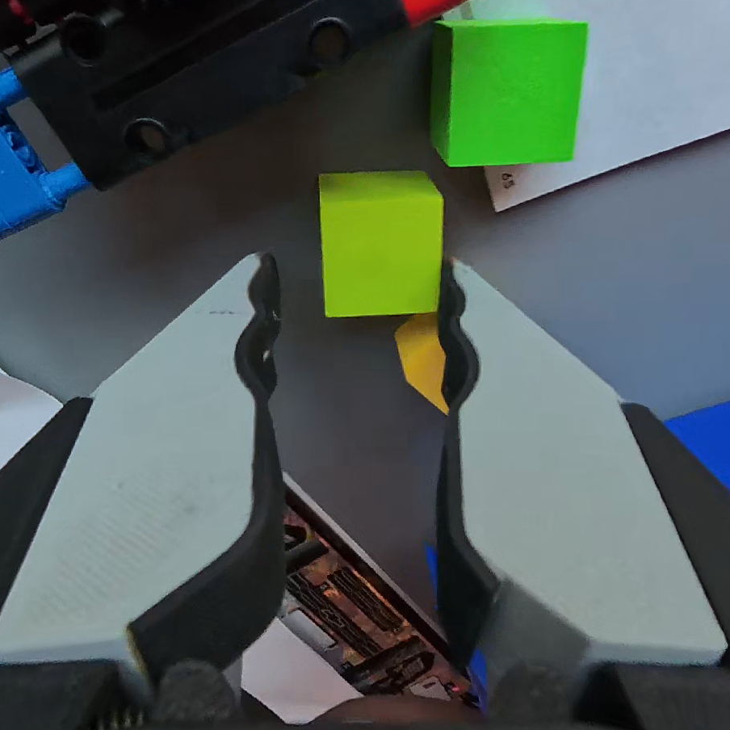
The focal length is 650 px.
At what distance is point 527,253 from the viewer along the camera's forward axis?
0.540 ft

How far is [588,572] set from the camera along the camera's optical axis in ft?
0.235

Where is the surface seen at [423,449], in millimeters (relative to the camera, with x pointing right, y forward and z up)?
(17, 192, -24)

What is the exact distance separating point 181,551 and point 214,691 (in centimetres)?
1.7

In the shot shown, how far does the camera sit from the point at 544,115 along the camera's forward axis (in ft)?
0.398

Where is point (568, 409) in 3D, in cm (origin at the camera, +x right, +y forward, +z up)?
(2.9, 9.4, -0.6)

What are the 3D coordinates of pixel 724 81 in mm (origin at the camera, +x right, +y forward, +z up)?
(82, 145, 65)

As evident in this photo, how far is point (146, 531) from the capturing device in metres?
0.075

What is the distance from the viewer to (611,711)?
0.064 m

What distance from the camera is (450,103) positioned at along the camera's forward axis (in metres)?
0.120

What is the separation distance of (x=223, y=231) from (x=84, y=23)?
66 mm

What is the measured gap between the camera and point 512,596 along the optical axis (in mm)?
69

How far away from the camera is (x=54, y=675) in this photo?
0.203ft

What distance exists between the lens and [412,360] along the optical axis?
0.154 metres
